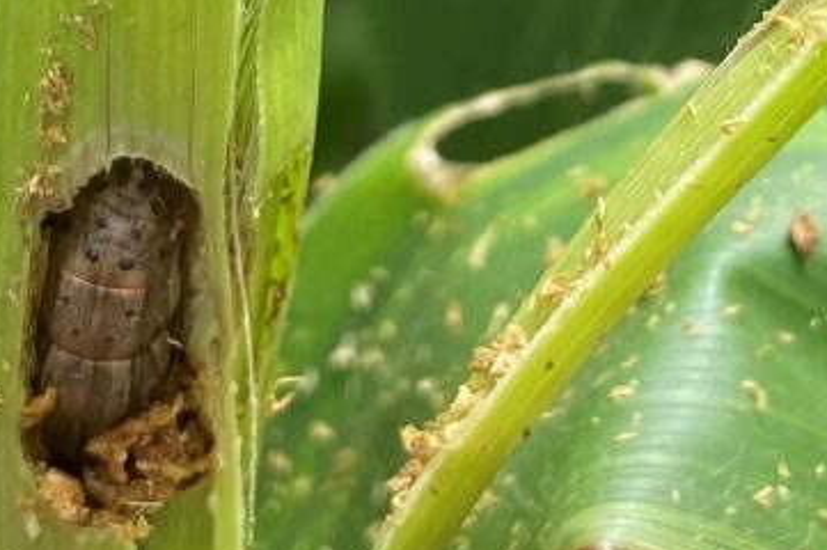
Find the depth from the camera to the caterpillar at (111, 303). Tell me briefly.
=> About 4.1 inches from the camera.
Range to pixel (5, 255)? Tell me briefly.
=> Roughly 4.2 inches from the viewpoint.
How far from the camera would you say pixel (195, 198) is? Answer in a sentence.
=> That's 4.0 inches.
